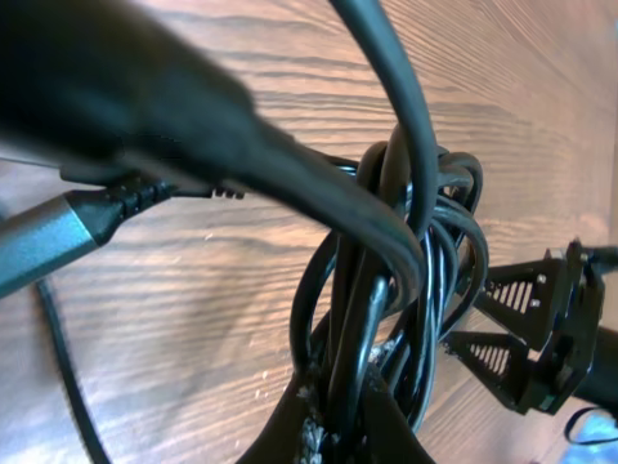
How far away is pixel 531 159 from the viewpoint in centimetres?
50.0

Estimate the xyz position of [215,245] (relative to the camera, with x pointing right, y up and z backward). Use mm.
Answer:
(-46, -7, -215)

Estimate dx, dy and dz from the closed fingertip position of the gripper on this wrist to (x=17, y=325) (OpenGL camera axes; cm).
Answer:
(-11.5, 0.0, -6.8)

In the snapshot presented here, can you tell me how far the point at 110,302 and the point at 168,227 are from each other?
40 mm

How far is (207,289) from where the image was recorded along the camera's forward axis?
214 mm

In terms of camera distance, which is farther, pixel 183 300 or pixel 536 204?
pixel 536 204

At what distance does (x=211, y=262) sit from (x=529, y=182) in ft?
1.449

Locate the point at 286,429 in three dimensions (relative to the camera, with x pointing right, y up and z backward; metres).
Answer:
(-0.003, -0.030, -0.064)

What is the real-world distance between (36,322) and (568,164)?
68.1 cm

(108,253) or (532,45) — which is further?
(532,45)

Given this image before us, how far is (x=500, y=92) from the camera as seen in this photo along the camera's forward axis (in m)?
0.427

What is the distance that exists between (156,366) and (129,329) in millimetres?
23

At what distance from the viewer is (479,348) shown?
0.363m

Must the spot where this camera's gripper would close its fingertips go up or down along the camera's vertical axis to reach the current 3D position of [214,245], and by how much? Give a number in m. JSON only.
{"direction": "up", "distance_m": 0.027}

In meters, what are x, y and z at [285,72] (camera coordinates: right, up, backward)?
(-0.013, 0.089, -0.237)

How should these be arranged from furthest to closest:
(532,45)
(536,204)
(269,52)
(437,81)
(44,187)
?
(536,204) → (532,45) → (437,81) → (269,52) → (44,187)

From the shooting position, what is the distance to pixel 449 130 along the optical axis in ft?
1.185

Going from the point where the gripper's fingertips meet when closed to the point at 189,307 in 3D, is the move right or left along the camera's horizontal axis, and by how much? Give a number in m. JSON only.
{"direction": "left", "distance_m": 0.065}

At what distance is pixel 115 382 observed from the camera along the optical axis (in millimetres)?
188

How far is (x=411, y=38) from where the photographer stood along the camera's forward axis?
0.314m

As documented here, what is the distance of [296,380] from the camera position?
8.3 centimetres

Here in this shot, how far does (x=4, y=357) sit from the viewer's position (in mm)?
161

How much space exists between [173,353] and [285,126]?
13.2 cm

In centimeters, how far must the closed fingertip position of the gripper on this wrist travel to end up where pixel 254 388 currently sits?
15.7

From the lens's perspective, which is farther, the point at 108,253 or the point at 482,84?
the point at 482,84

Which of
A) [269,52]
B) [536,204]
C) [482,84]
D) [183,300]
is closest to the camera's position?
[183,300]

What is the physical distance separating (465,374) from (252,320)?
11.09 inches
